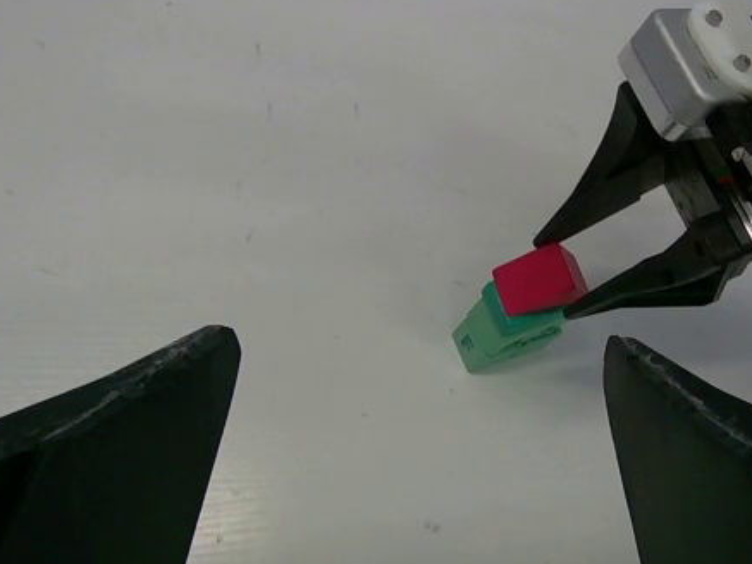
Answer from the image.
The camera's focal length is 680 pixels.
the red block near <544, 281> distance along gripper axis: 151 mm
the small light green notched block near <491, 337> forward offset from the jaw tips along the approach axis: 143 mm
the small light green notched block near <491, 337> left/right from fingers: right 33 mm
